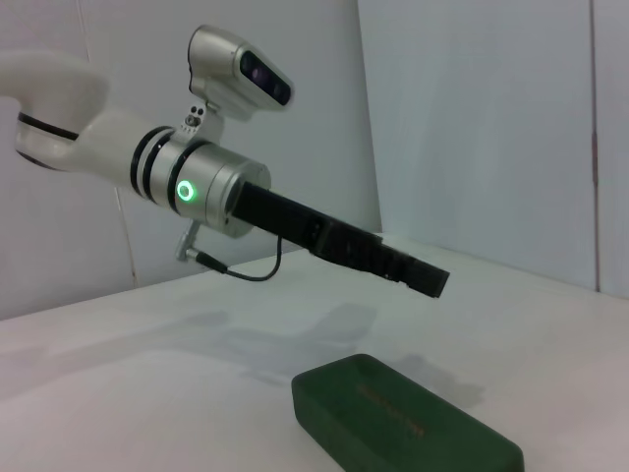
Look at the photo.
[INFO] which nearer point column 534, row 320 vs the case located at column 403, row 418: the case located at column 403, row 418
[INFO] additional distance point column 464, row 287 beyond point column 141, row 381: 15.1 centimeters
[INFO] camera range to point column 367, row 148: 95.4 centimeters
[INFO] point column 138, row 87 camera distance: 76.9 centimeters
